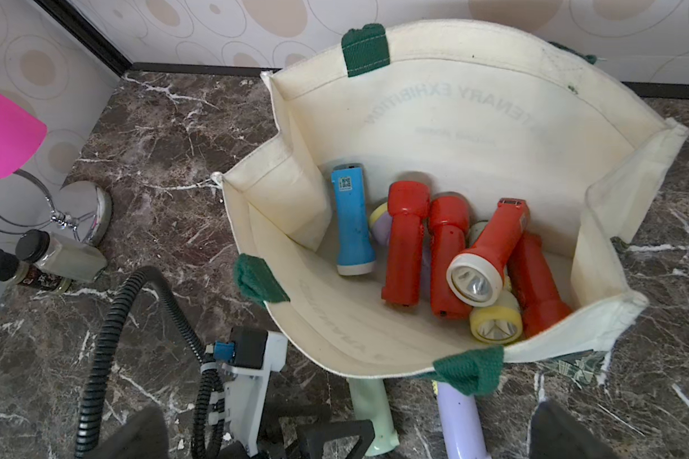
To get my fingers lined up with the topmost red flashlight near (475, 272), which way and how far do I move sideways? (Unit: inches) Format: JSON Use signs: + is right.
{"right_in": 4.3}
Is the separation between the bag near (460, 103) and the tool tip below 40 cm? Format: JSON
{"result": true}
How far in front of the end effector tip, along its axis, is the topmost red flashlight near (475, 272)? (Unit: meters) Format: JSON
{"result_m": 0.213}
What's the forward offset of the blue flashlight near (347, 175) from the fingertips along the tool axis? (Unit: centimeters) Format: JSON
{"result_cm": 33.8}
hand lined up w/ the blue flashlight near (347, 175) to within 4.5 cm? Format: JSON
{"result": false}
